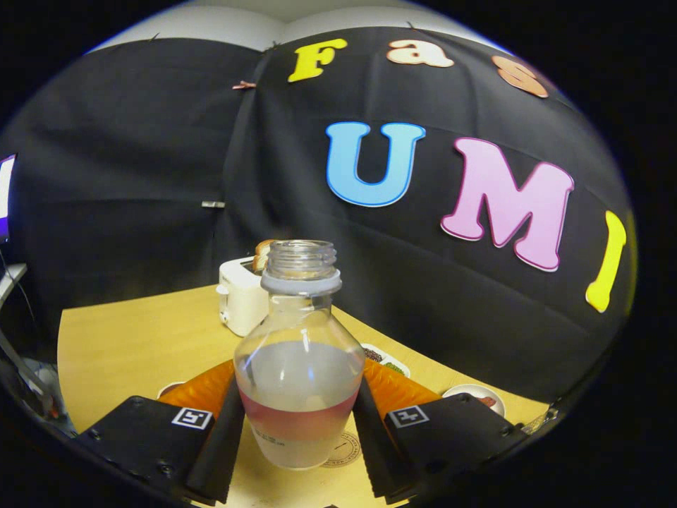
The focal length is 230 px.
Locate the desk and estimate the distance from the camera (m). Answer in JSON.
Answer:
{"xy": [142, 346], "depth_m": 0.321}

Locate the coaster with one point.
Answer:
(347,451)

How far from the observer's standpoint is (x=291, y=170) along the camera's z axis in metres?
0.815

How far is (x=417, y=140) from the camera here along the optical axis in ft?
1.789

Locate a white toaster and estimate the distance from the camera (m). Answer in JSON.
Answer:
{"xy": [241, 296], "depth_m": 0.412}

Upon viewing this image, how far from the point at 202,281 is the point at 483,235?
1274mm

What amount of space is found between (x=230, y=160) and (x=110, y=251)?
2.599 ft

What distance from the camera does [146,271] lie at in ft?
2.767

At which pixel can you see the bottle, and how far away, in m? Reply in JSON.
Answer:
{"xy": [300, 366], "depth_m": 0.082}

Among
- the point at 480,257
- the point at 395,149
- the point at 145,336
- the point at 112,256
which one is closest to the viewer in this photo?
the point at 145,336

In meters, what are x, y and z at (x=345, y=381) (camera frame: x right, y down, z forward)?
(0.005, 0.063, 0.086)

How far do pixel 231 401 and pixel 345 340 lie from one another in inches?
2.53

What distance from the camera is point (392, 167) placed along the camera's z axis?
60.4cm

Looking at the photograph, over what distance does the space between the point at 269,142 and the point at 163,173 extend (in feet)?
1.710

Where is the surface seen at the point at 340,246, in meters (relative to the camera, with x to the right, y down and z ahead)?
(0.006, -0.027, 0.744)

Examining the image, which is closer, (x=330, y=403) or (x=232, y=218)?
(x=330, y=403)

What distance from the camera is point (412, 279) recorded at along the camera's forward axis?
2.026 ft

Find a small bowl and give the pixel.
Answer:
(477, 393)

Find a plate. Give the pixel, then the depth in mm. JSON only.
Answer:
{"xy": [388, 358], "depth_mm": 460}

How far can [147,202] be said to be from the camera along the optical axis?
762mm

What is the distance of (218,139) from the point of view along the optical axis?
906 mm

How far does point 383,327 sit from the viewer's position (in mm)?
683

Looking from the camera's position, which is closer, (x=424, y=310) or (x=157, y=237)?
(x=424, y=310)
